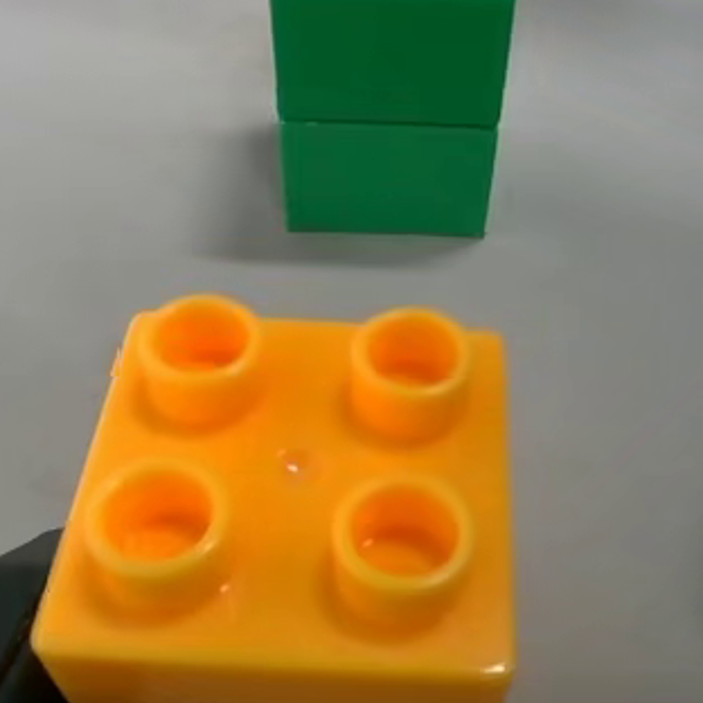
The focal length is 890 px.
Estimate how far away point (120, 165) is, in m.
0.138
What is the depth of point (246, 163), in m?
0.140
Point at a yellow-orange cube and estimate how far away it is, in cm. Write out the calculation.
Location: (282, 586)
Edge pixels: (61, 549), (513, 579)
Span in the image = √((513 − 61)² + (579 − 549)²) = 453 px
Actual span ≈ 3.3 cm
Depth = focal length × actual span ÷ span in the image = 890 × 3.3 ÷ 453 = 6.5 cm
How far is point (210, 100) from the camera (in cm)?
14.9
